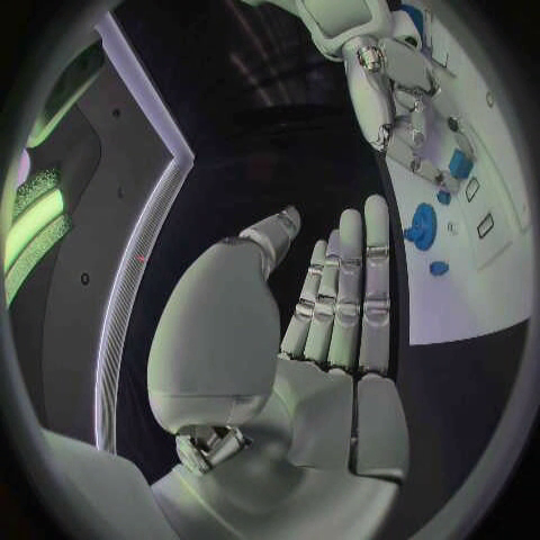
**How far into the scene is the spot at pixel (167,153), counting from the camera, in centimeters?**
Around 132.5 centimeters.

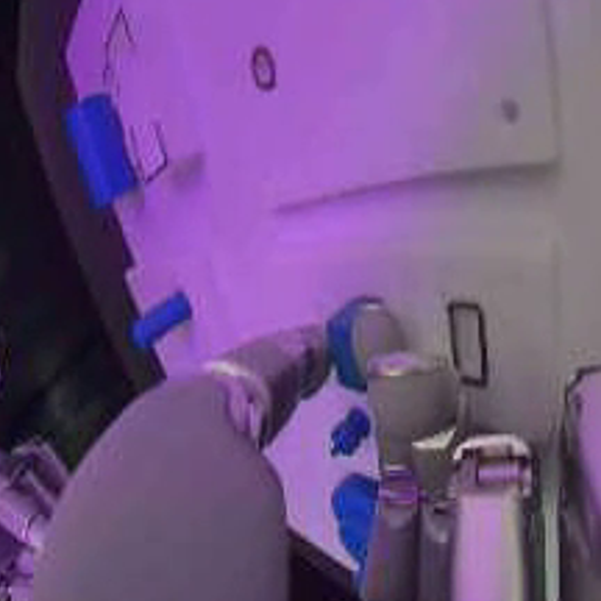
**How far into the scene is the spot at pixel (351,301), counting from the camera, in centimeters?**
Around 13.5 centimeters.

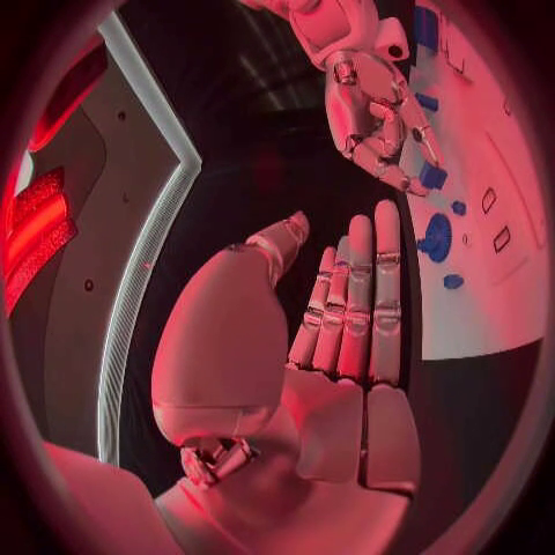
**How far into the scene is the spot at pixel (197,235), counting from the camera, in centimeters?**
Around 103.7 centimeters.

